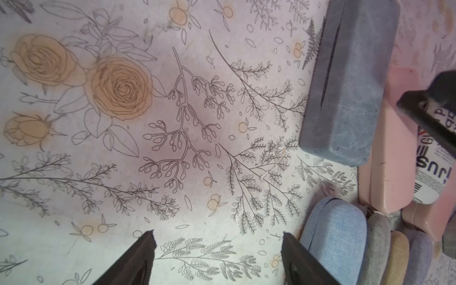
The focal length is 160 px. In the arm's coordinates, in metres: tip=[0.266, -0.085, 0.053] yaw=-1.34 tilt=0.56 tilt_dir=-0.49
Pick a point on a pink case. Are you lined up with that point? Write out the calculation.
Pink case: at (387, 174)
Spot straight below the gripper: (202, 206)
Error right in the image ~ 0.212 m
Error up in the image ~ 0.015 m
Image right, in the arm's axes = (cos(yaw), sin(yaw)) = (cos(-1.34), sin(-1.34)) = (0.229, -0.973)
Image up, in the arm's axes = (-sin(yaw), cos(yaw)) = (0.973, 0.229)
Move = error right * image right + error up * image up = 0.212 * (0.229, -0.973) + 0.015 * (0.973, 0.229) = (0.063, -0.203) m
New position = tip + move = (0.266, -0.085) + (0.063, -0.203) = (0.329, -0.288) m
Length of the move = sqrt(0.063**2 + (-0.203)**2) = 0.213 m
Lined up (within 0.02 m)? 0.213 >= 0.02, so no
